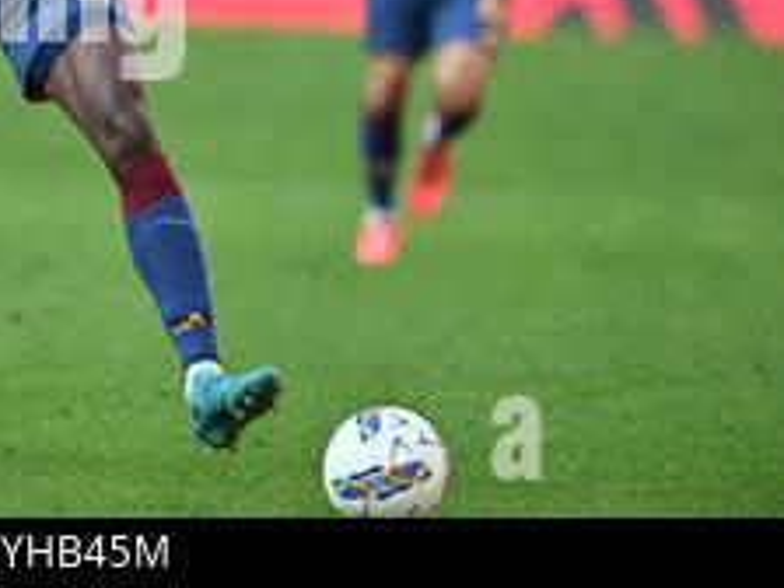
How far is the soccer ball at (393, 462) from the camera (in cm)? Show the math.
Edge pixels: (320, 463), (449, 463)
True span ~ 33.9 cm
Apparent span = 449 - 320 = 129 px
Focal length ~ 6340 px
Depth = focal length * true span / apparent span = 6340 * 33.9 / 129 = 1666.1 cm
